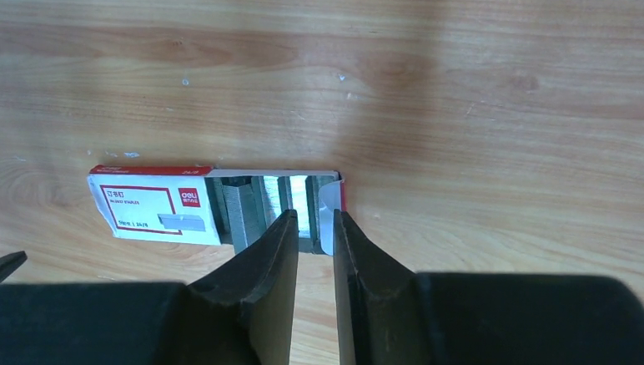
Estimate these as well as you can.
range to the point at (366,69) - 13.3 cm.
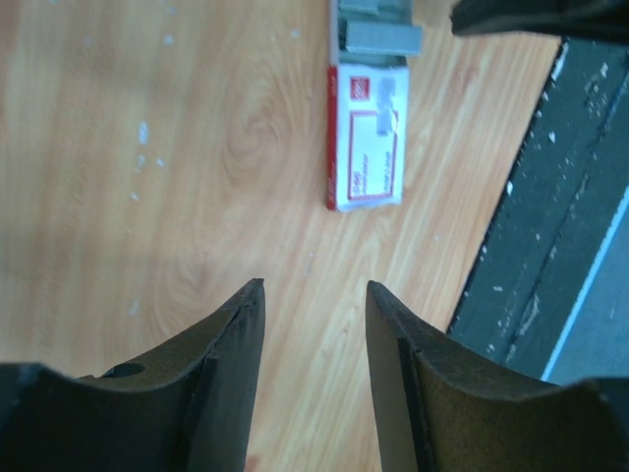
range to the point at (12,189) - 16.2 cm.
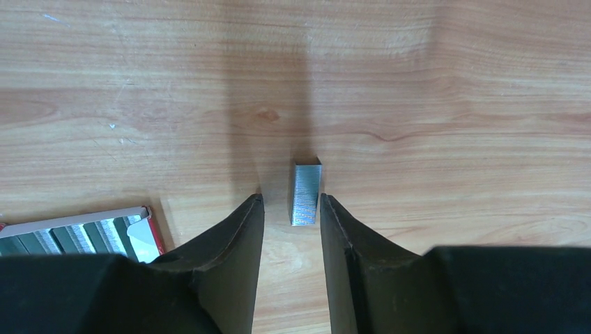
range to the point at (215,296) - 6.1 cm.
